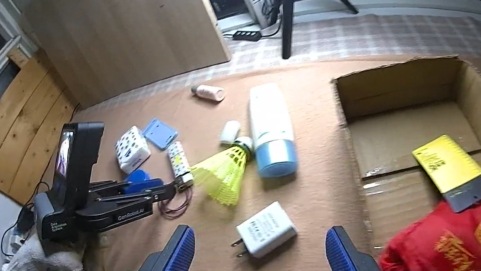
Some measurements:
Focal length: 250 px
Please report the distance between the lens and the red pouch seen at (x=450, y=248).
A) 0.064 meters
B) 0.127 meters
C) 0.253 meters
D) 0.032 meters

B

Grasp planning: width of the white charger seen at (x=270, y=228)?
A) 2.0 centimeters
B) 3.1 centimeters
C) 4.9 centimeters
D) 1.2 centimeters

C

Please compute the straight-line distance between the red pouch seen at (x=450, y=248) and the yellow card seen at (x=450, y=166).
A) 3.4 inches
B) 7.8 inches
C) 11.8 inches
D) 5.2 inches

A

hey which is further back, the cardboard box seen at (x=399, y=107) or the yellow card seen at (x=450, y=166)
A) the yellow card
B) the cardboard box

B

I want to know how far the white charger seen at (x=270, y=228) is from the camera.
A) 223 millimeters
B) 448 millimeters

A

